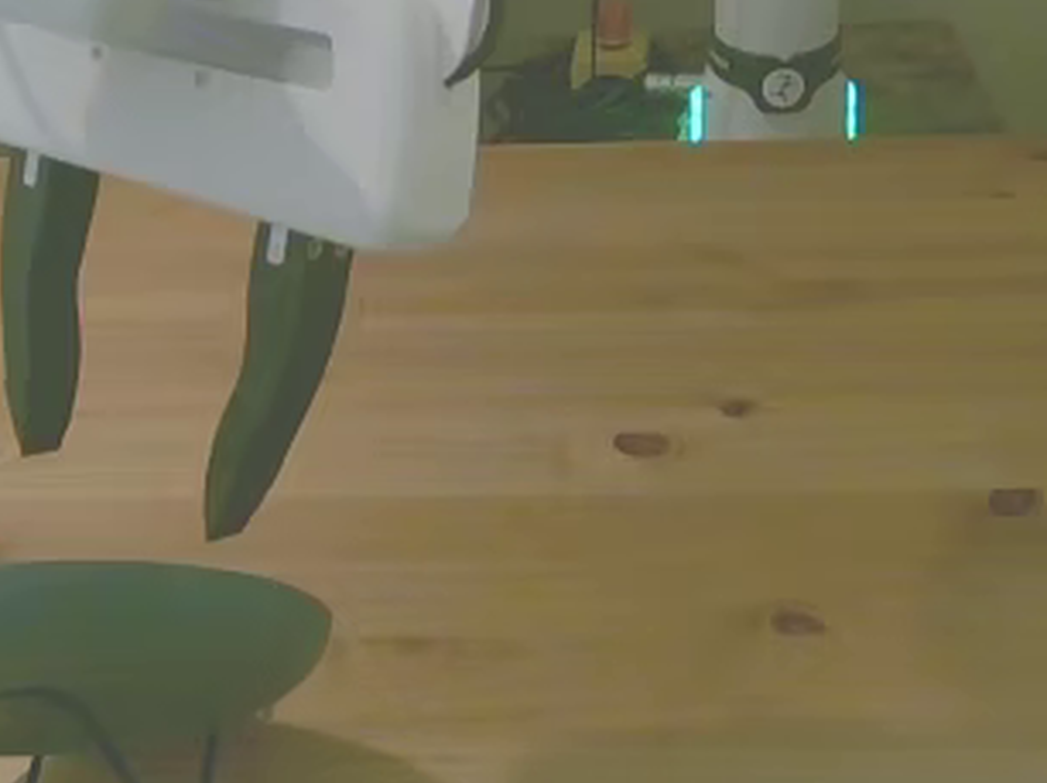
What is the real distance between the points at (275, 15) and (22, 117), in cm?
10.8
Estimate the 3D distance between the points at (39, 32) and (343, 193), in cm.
13.3
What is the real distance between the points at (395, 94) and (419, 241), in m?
0.043
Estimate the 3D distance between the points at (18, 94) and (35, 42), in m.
0.018
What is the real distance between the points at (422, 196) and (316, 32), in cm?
5.4
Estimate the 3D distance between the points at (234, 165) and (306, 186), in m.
0.027
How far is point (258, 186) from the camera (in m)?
0.365
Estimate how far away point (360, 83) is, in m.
0.346
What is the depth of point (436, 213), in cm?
35.9
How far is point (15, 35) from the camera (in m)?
0.418
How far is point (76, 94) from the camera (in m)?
0.403
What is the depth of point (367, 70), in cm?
34.5
